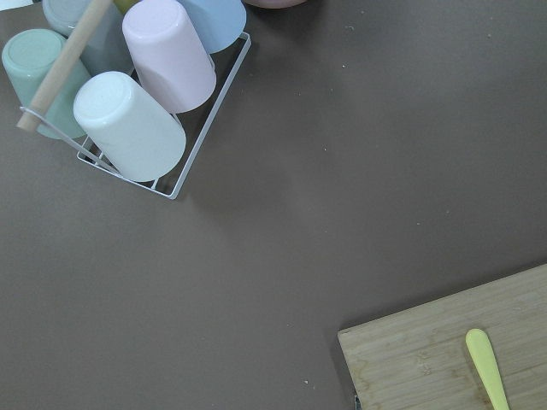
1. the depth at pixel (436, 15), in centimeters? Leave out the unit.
49.8
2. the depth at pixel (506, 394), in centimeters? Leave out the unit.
37.9
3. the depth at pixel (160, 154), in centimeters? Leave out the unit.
36.7
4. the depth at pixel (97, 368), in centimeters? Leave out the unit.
43.2
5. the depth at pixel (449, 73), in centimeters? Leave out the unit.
47.9
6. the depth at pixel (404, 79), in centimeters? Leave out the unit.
48.2
